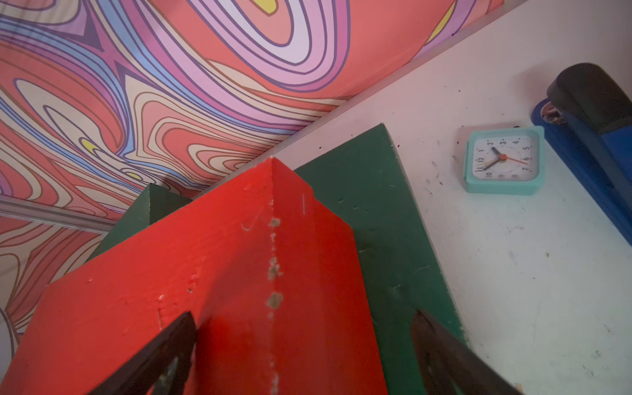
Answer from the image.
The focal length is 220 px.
Point (x=322, y=50) vs point (x=496, y=200): how much deeper into the scene is the first in cm? Tell me briefly.
Depth-wise, point (x=322, y=50) exceeds point (x=496, y=200) by 9.9 cm.
How far is point (x=298, y=192) away from point (x=322, y=50) in cm? Tell me briefly.
The Euclidean distance from point (x=298, y=192) to point (x=322, y=50) measures 30.4 cm.
I'm checking: the green shoebox at (x=386, y=212) further than 11 cm from the camera? Write 1 for yes and 0 for no.
1
How far back from the lens is point (x=466, y=125) in cm? Tell me briefly.
The depth of point (x=466, y=125) is 28.6 cm.
Depth difference? point (x=126, y=43) vs. point (x=199, y=310). I need it in cm. Use a full sentence.
The depth gap between point (x=199, y=310) and the farther point (x=126, y=43) is 20.3 cm.
